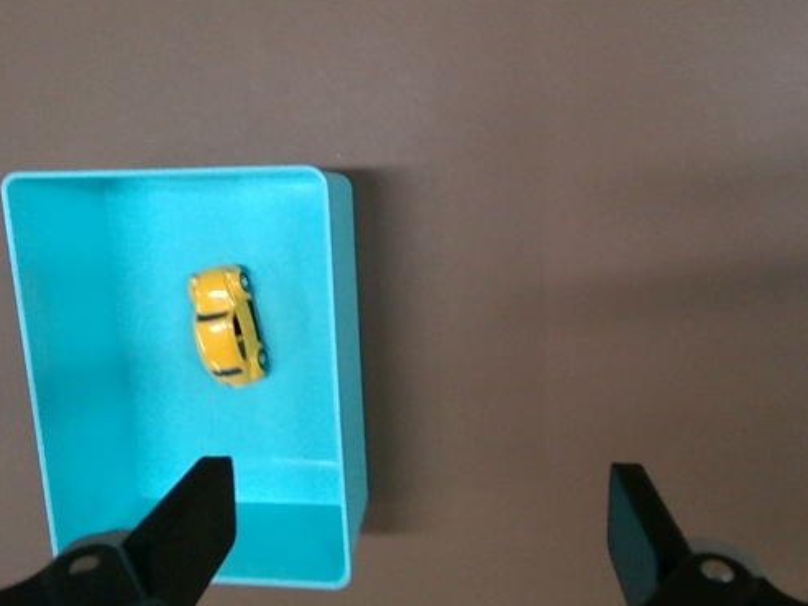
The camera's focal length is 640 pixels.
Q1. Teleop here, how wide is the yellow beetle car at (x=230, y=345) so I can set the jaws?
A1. Probably around 4.8cm.

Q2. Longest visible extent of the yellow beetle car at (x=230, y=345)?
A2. Looks like 10.1cm.

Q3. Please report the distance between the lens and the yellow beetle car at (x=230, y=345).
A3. Estimated at 52.8cm.

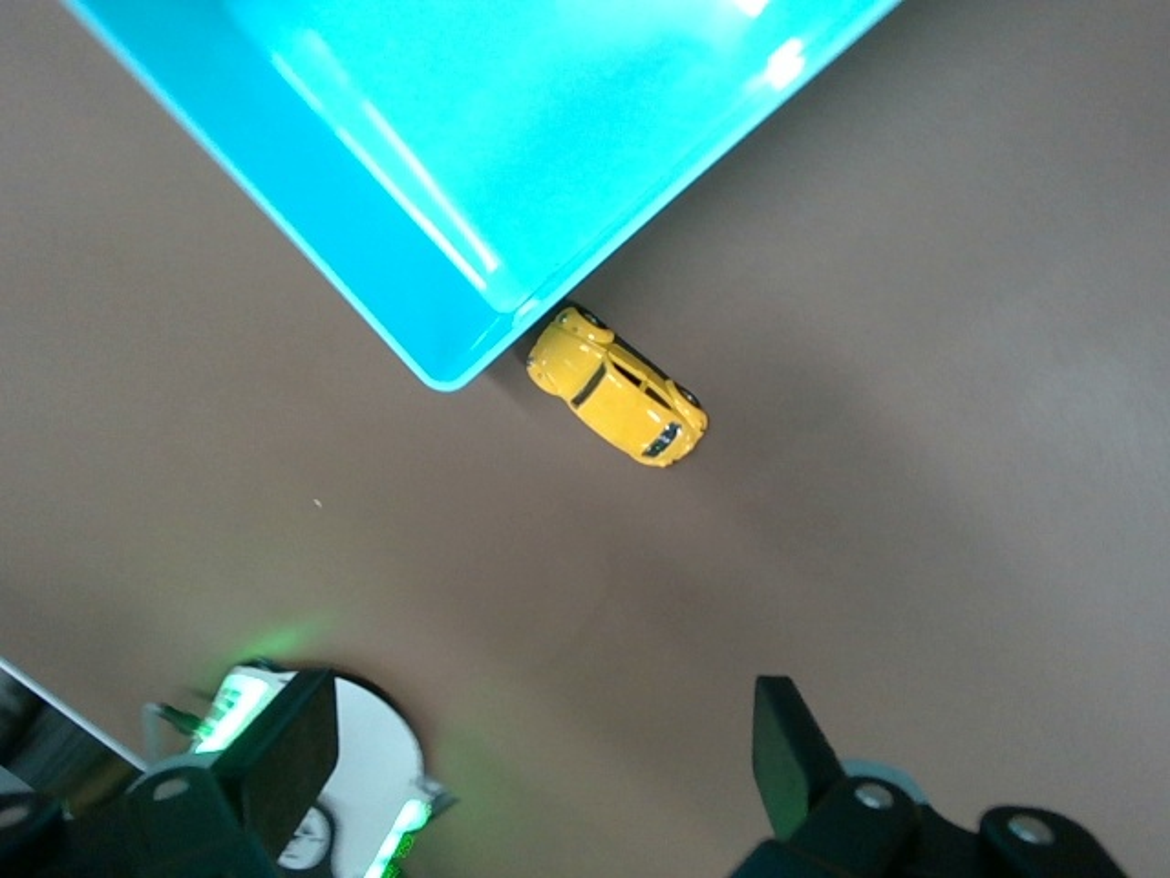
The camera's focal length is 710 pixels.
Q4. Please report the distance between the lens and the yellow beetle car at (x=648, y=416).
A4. Estimated at 38.0cm.

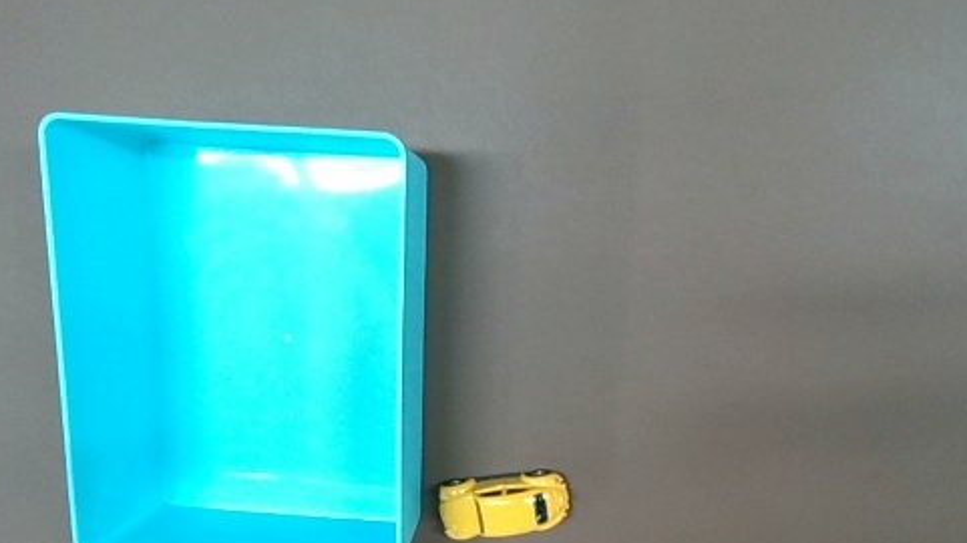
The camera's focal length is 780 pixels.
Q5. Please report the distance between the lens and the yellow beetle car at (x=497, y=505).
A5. Estimated at 62.2cm.

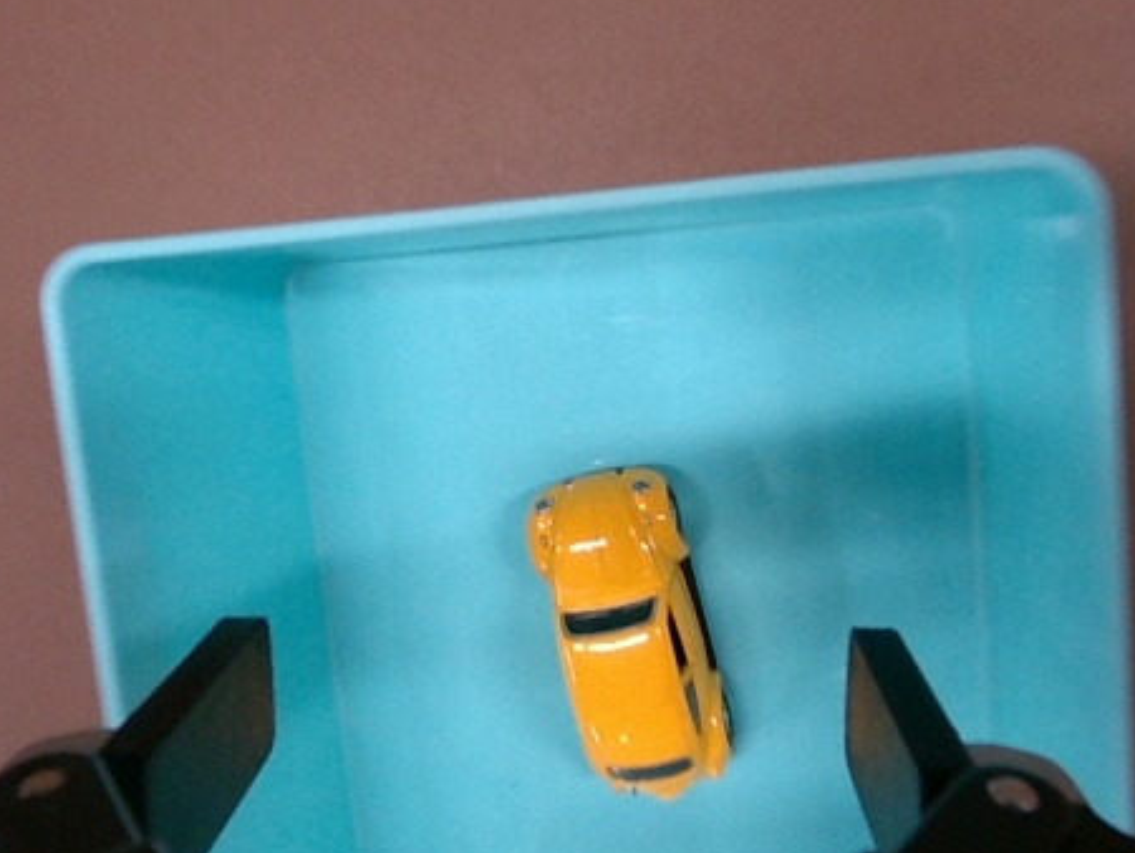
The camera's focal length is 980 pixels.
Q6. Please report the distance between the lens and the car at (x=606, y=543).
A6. Estimated at 29.6cm.

